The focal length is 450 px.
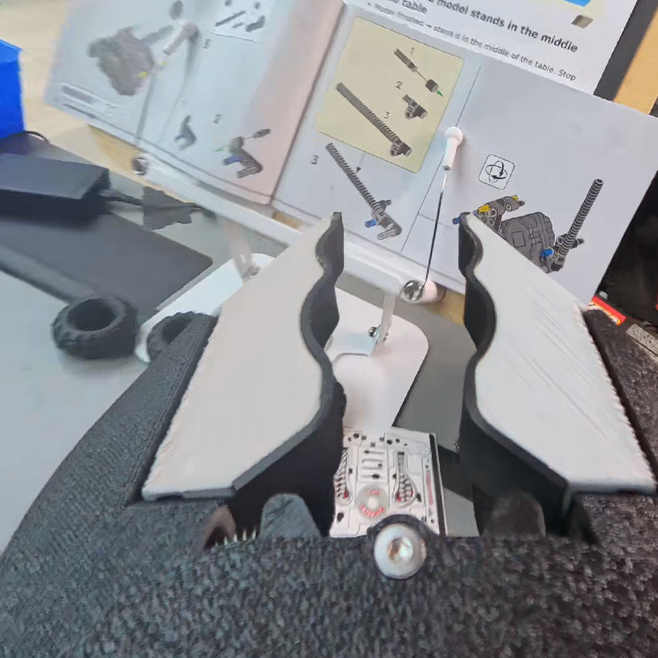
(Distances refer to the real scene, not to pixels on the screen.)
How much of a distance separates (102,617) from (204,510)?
0.014 metres

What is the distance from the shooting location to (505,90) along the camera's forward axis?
0.214m

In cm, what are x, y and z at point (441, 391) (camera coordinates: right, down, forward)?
(10.6, 5.4, 41.1)

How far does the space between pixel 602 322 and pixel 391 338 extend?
0.359 metres

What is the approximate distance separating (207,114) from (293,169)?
59 mm

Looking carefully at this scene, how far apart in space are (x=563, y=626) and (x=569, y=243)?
21.9cm

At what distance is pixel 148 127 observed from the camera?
0.984 feet

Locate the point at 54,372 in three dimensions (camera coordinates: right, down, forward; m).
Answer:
(-0.199, 0.027, 0.384)

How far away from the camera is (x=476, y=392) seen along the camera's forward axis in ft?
0.247

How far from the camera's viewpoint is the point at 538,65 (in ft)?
0.675

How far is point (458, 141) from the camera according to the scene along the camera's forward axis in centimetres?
22.8

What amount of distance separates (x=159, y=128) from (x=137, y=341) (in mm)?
183

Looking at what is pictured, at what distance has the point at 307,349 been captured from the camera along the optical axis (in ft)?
0.288

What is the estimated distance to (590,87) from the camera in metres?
0.200

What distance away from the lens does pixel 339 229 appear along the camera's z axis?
0.129 m

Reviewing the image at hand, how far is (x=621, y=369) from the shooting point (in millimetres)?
74

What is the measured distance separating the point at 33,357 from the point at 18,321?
4.4 centimetres

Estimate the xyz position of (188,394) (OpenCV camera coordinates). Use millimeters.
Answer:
(-22, 10, 83)
